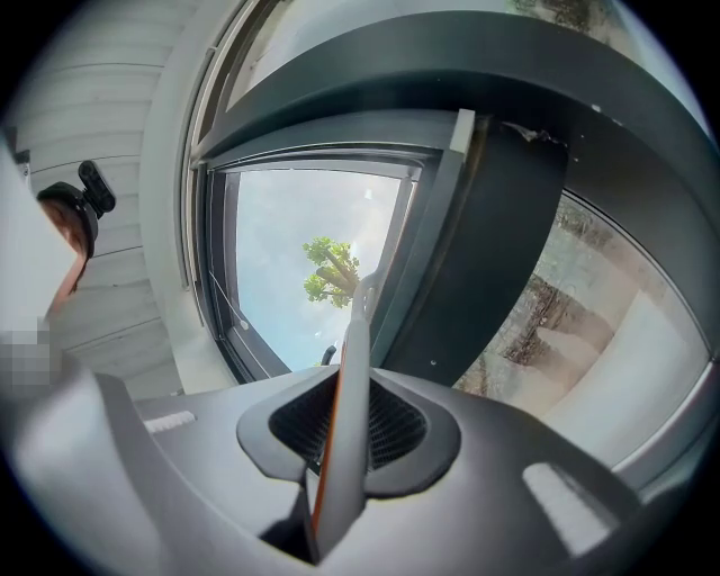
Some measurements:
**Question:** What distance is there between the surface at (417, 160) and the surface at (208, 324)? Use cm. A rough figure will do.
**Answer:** About 120 cm

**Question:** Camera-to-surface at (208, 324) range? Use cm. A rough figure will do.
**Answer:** About 80 cm

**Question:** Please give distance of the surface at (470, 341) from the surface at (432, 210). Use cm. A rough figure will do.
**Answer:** About 11 cm

